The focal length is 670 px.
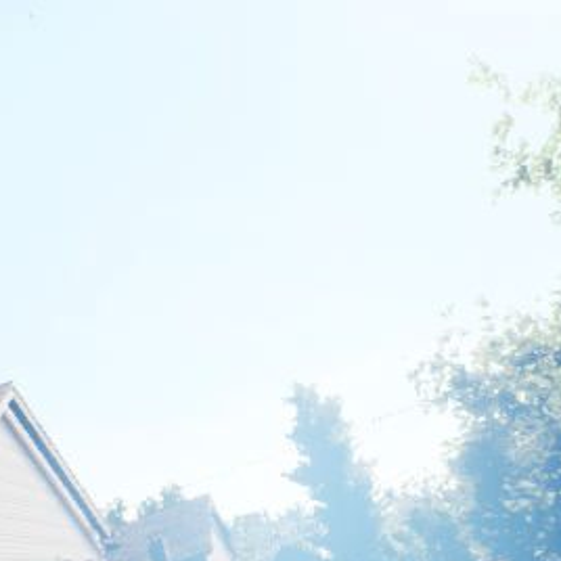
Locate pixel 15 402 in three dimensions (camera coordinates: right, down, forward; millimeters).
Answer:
(-8051, 3862, 20239)

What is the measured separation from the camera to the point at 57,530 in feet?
64.9

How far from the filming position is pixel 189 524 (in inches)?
1663

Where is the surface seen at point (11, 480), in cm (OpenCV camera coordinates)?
(-763, 573, 1835)

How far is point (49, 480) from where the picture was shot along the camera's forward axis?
2089 cm

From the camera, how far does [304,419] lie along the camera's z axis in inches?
1416

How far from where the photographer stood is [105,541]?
23404 mm

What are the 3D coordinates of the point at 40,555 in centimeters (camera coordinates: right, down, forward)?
(-684, 785, 1794)

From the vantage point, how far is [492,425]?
62.3 feet

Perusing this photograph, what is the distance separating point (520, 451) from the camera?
18902 mm

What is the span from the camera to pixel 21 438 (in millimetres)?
20319

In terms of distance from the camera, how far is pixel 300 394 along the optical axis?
3616cm
